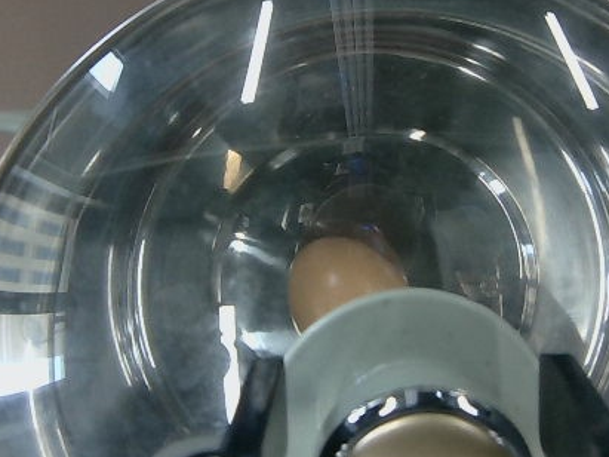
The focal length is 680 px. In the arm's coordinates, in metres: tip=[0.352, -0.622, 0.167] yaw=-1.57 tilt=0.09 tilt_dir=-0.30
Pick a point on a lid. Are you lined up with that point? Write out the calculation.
Lid: at (466, 175)
Going straight down, the gripper lands at: (410, 391)
Gap right in the picture ≈ 0.035 m
Gap up in the picture ≈ 0.041 m
Picture right, in the arm's axes = (cos(yaw), sin(yaw)) = (cos(-1.57), sin(-1.57)) = (0.001, -1.000)
Picture up, in the arm's axes = (-sin(yaw), cos(yaw)) = (1.000, 0.001)
Move = gap right * picture right + gap up * picture up = 0.035 * (0.001, -1.000) + 0.041 * (1.000, 0.001) = (0.041, -0.035) m
Target = tip + move = (0.352, -0.622) + (0.041, -0.035) = (0.393, -0.657) m
Length of the move = sqrt(0.041^2 + (-0.035)^2) = 0.054 m
Lined up (within 0.02 m)? 0.054 >= 0.02, so no
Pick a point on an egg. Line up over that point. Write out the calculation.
Egg: at (337, 270)
Going straight down, the gripper lands at: (410, 391)
Gap right in the picture ≈ -0.018 m
Gap up in the picture ≈ 0.009 m
Picture right, in the arm's axes = (cos(yaw), sin(yaw)) = (cos(-1.57), sin(-1.57)) = (0.001, -1.000)
Picture up, in the arm's axes = (-sin(yaw), cos(yaw)) = (1.000, 0.001)
Move = gap right * picture right + gap up * picture up = -0.018 * (0.001, -1.000) + 0.009 * (1.000, 0.001) = (0.009, 0.018) m
Target = tip + move = (0.352, -0.622) + (0.009, 0.018) = (0.361, -0.604) m
Length of the move = sqrt(0.009^2 + 0.018^2) = 0.02012 m
Lined up to begin with (within 0.02 m)? 0.02012 >= 0.02, so no
